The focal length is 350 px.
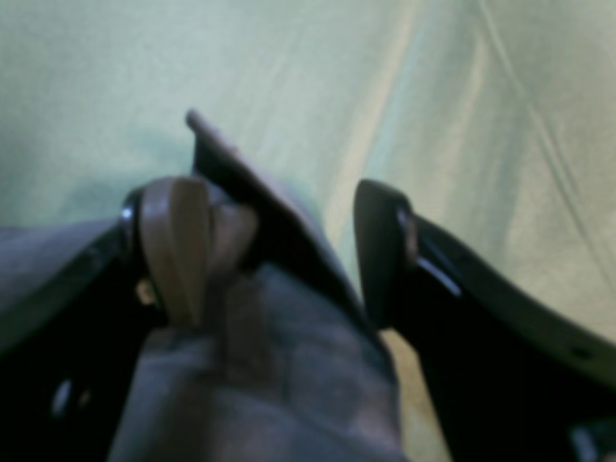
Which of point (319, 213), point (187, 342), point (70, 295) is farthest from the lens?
point (319, 213)

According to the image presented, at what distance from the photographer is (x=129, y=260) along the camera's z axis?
3.02 inches

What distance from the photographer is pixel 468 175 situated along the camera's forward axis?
145mm

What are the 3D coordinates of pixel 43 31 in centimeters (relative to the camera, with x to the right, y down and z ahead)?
(-11.5, -8.7, 14.3)

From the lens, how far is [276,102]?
0.474 ft

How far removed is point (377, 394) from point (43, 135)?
0.519ft

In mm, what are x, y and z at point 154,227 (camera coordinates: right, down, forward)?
(-34, -1, 76)

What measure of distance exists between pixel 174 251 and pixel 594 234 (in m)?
0.155

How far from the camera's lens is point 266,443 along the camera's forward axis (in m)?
0.104

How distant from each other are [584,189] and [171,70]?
0.174 metres

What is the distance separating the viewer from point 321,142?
5.61 inches

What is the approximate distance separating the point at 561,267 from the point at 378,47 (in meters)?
0.114

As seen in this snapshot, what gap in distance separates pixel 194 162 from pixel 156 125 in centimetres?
2.3

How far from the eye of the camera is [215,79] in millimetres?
144

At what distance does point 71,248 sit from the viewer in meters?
0.111

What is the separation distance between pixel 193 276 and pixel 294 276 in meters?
0.039

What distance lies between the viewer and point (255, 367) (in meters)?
0.110

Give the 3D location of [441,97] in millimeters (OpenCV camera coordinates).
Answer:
(55, -56, 151)

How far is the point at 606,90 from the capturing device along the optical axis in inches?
6.21

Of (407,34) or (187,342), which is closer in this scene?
(187,342)

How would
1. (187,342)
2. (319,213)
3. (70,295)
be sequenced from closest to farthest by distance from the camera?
1. (70,295)
2. (187,342)
3. (319,213)

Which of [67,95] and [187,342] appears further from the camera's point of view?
[67,95]
